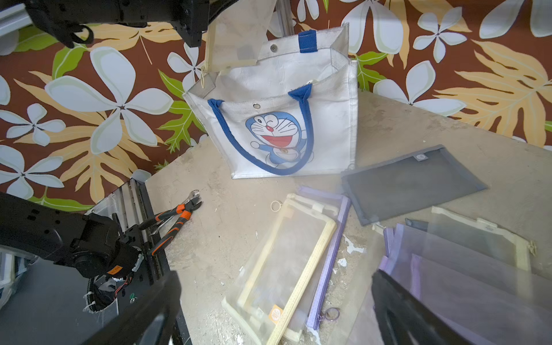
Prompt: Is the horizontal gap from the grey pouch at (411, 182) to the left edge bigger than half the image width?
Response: yes

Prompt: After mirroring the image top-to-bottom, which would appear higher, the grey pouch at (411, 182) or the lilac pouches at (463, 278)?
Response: the lilac pouches

